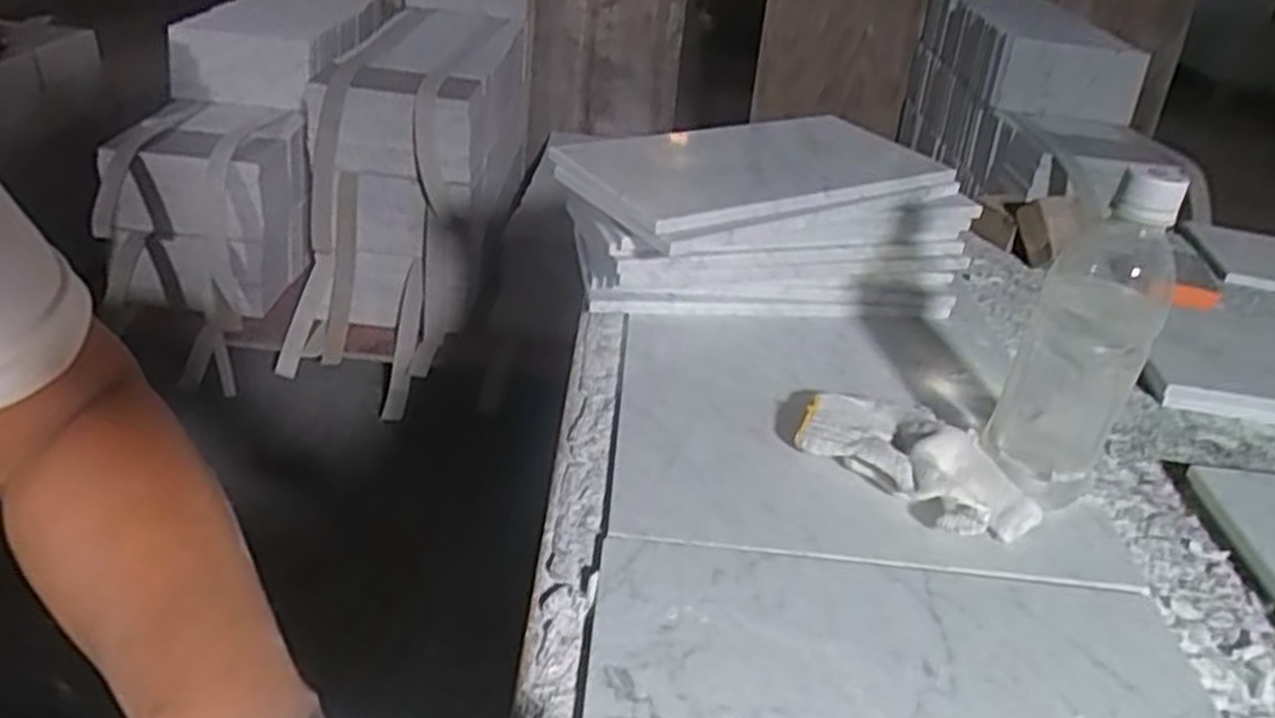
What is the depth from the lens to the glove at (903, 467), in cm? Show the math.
Edges: (809, 397), (1037, 526)
Physical size across the view: about 16.3 cm
Size in the image = sqrt((1037 - 809)^2 + (526 - 397)^2) = 262 px
Focal length: about 870 px
Depth = focal length * physical size / size in the image = 870 * 16.3 / 262 = 54.1 cm
